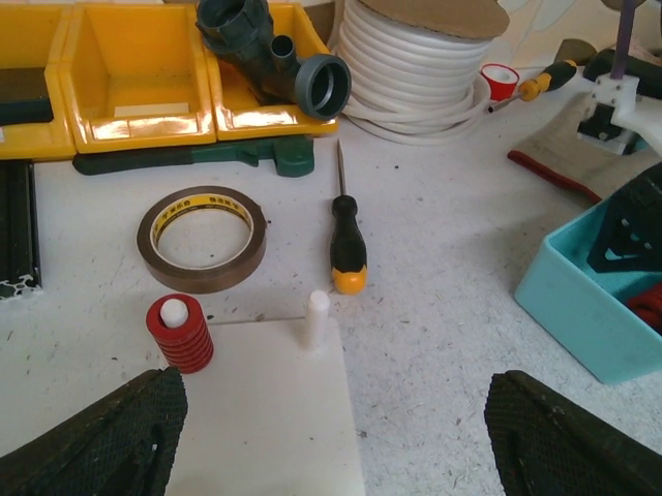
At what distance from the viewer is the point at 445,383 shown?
28.3cm

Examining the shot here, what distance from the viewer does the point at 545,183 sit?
0.433 m

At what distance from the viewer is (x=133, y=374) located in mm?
264

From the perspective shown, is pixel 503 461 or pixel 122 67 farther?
pixel 122 67

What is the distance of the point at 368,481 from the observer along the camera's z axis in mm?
240

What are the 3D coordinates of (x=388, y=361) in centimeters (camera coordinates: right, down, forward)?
(3.7, 7.8, 29.0)

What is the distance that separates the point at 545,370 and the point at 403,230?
0.160m

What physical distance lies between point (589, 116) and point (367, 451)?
0.925ft

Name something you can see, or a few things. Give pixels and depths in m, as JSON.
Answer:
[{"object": "tape roll", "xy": [202, 223], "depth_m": 0.349}, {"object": "red spring", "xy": [178, 333], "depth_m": 0.218}, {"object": "black-and-yellow screwdriver", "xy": [347, 233], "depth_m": 0.327}, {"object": "white peg board", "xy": [259, 412], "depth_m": 0.244}]

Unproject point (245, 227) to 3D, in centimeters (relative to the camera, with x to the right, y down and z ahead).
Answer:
(-8.0, -2.2, 35.1)

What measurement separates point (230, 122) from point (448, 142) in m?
0.240

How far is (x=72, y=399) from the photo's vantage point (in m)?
0.251

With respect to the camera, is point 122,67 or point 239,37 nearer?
point 239,37

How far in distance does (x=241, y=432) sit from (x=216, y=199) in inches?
7.72

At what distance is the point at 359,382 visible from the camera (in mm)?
278

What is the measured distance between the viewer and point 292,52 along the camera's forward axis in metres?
0.346

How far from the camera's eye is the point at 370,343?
297mm

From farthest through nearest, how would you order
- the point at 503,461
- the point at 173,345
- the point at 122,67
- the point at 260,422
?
the point at 122,67
the point at 260,422
the point at 173,345
the point at 503,461
